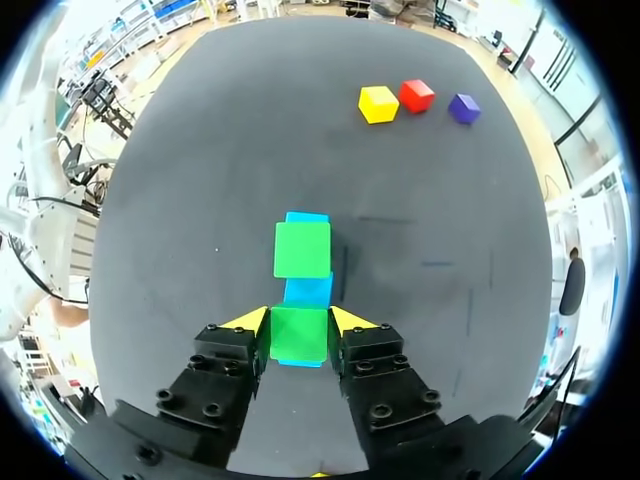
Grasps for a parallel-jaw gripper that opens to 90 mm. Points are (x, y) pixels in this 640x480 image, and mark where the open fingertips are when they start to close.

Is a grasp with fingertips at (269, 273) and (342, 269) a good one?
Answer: Yes

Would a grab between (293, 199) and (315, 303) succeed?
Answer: No

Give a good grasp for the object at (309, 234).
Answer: [[267, 255], [343, 256]]

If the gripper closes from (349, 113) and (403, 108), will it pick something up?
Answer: Yes

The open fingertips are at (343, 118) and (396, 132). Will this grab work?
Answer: No

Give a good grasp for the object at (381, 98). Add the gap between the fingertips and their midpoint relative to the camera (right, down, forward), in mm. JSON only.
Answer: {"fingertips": [[351, 103], [400, 116]], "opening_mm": 56, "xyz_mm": [75, -134, 192]}

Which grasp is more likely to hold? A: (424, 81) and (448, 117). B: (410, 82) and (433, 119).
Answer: B

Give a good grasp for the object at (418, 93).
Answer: [[398, 84], [427, 116]]

